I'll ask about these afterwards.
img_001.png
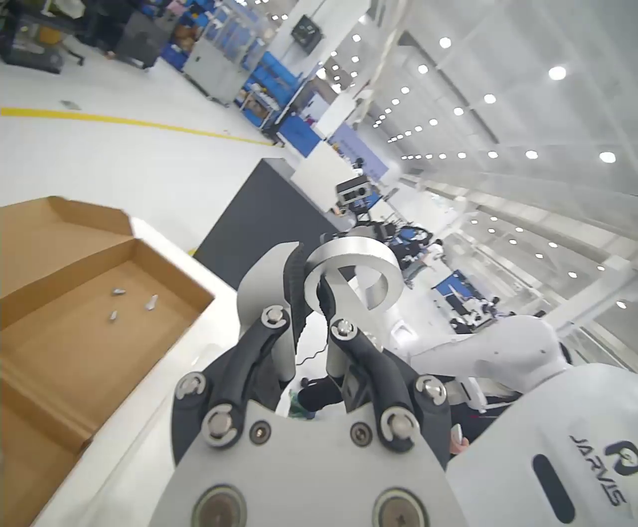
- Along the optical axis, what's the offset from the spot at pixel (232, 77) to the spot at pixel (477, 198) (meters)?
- 1.78 m.
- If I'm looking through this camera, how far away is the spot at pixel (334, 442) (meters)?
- 0.06 m.
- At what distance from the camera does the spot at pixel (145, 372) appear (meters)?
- 0.41 m.
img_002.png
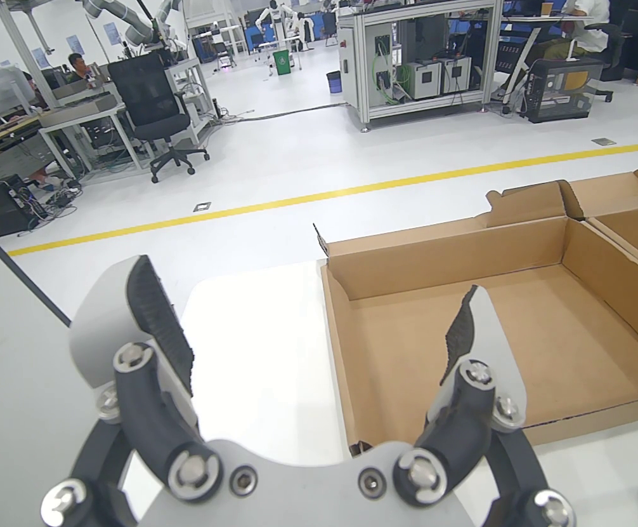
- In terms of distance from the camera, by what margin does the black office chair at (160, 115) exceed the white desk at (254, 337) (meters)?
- 2.40 m.
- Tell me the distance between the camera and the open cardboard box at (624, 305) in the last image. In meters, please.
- 0.32 m.
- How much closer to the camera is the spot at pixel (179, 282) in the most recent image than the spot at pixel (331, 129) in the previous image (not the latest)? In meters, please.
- 4.51 m.
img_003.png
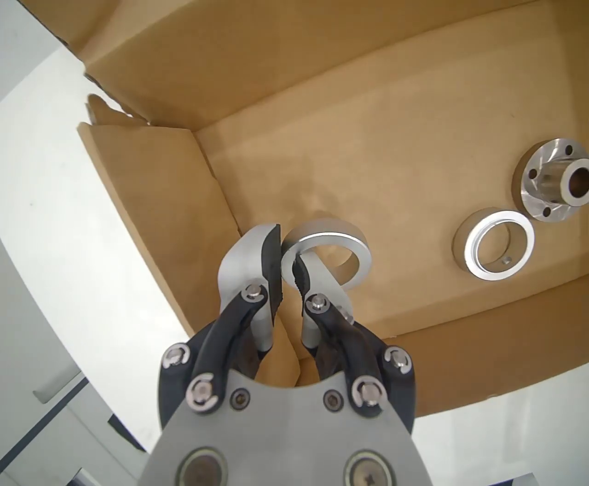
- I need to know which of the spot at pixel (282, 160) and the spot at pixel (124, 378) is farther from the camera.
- The spot at pixel (124, 378).
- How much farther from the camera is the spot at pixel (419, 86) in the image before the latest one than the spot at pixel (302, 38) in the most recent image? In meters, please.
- 2.65 m.
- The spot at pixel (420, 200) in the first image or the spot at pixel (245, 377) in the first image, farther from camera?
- The spot at pixel (420, 200) in the first image.
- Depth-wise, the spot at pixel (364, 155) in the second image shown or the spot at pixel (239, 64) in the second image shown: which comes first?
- The spot at pixel (364, 155) in the second image shown.
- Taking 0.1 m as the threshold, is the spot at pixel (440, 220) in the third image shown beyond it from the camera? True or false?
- True.
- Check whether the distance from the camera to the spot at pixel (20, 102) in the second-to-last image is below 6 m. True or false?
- True.
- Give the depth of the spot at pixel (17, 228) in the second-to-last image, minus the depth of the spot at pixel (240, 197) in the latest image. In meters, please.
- 2.36 m.
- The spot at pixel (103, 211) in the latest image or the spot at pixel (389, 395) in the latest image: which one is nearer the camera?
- The spot at pixel (389, 395) in the latest image.
